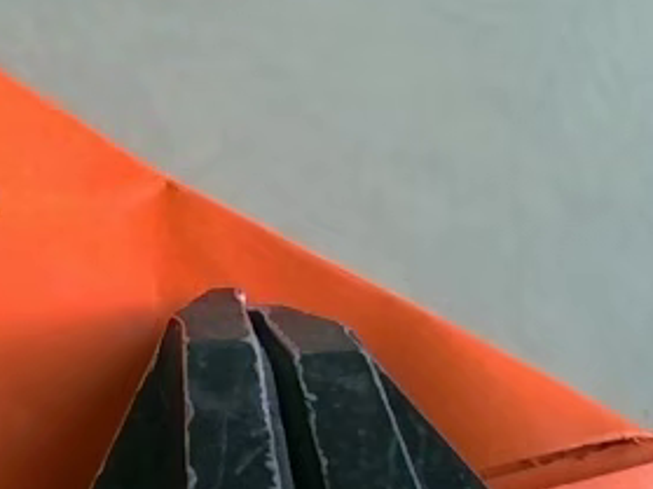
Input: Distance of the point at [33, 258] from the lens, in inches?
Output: 4
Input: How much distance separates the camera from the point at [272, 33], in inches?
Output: 5
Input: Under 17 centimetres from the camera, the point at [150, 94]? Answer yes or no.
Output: yes
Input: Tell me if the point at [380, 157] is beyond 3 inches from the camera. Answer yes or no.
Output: yes
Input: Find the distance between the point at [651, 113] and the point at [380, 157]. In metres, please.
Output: 0.04
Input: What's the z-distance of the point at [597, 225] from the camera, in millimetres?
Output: 124
